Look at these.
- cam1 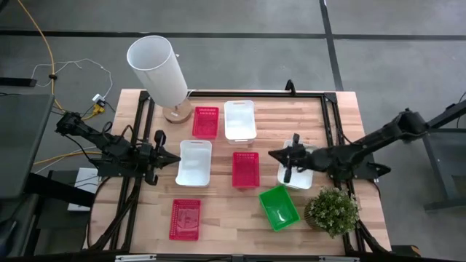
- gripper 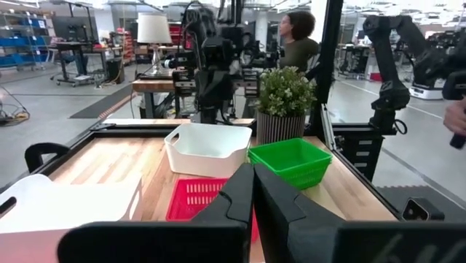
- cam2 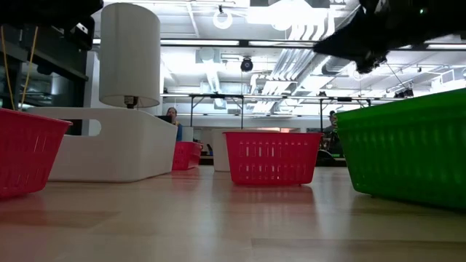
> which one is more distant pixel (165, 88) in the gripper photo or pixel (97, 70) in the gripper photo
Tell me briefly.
Looks like pixel (97, 70) in the gripper photo.
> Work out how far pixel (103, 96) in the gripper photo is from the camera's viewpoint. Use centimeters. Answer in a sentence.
It's 434.9 centimetres away.
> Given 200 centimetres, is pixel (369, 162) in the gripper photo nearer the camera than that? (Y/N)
Y
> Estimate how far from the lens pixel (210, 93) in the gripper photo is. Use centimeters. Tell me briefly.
Close to 53.3 centimetres.
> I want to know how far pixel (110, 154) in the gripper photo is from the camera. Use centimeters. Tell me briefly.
Depth: 66.1 centimetres.
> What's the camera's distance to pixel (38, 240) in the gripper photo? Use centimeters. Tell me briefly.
Maybe 30.0 centimetres.
